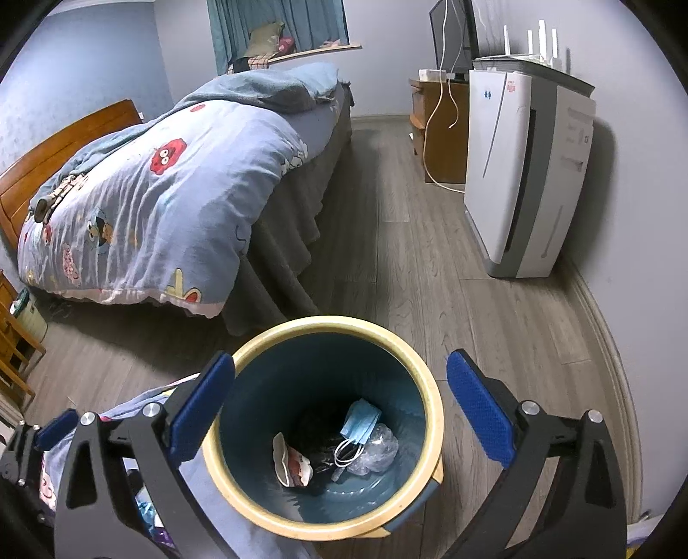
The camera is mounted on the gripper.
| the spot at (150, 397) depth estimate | 28.7 centimeters |
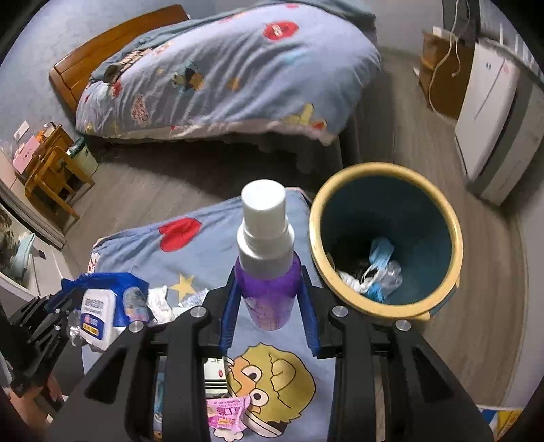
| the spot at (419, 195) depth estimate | 30.9 centimeters |
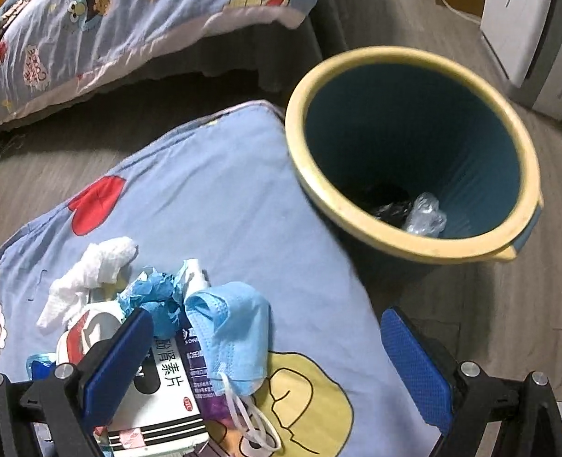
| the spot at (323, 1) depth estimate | 33.9 centimeters |
